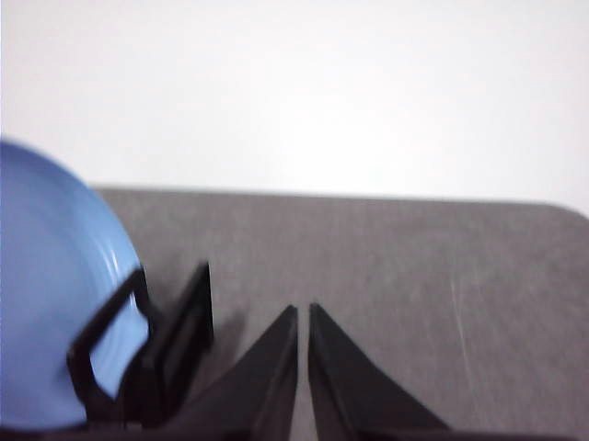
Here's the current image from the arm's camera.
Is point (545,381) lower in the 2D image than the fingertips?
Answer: Yes.
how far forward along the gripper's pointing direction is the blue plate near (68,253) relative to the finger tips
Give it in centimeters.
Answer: About 20.4 cm.
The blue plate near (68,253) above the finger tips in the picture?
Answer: Yes.
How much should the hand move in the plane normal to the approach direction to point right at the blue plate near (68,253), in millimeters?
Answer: Move 191 mm left and 77 mm down.
